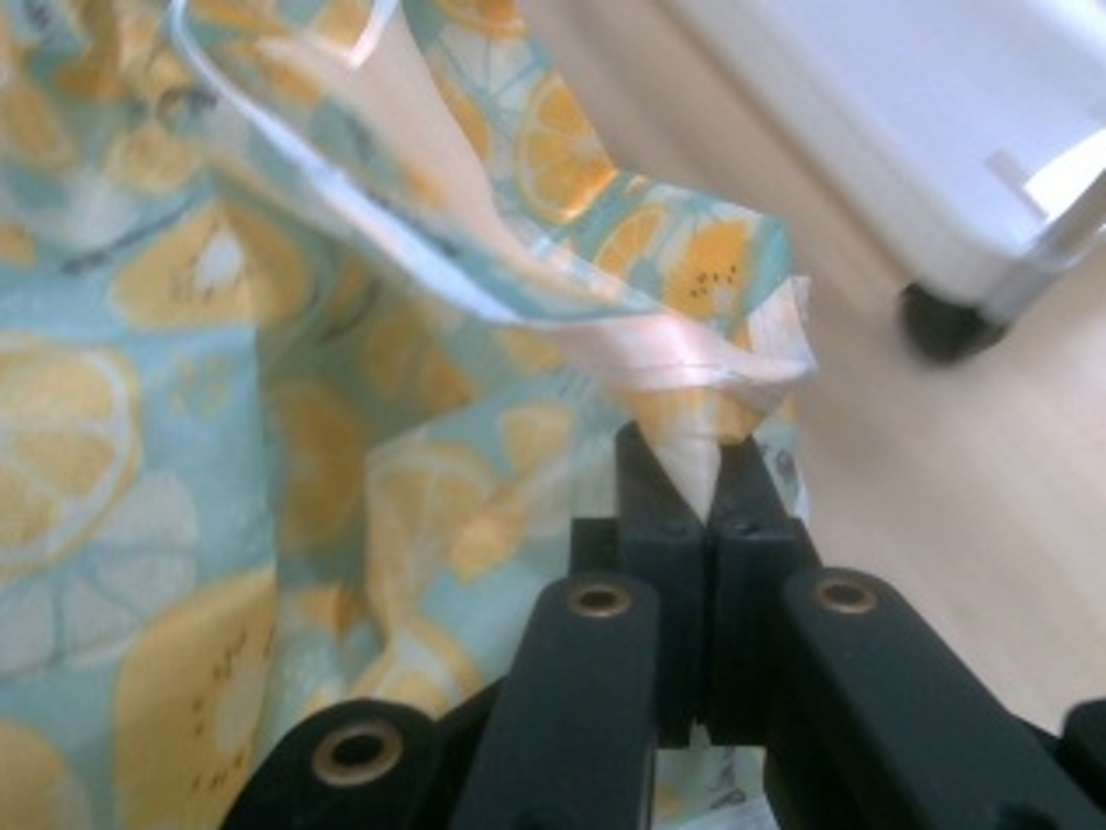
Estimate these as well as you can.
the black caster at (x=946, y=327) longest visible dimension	3.4 centimeters
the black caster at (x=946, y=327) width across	2.2 centimeters
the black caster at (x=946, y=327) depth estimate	29.2 centimeters
